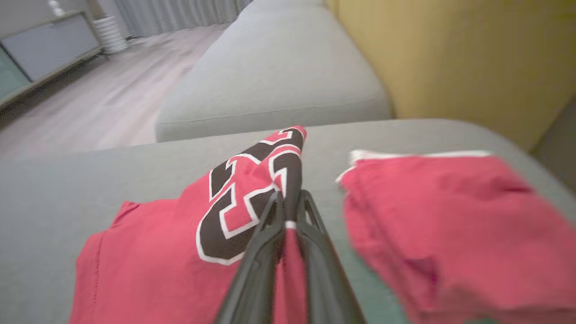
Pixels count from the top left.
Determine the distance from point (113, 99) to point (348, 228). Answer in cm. 194.8cm
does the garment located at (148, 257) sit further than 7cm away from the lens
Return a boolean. true
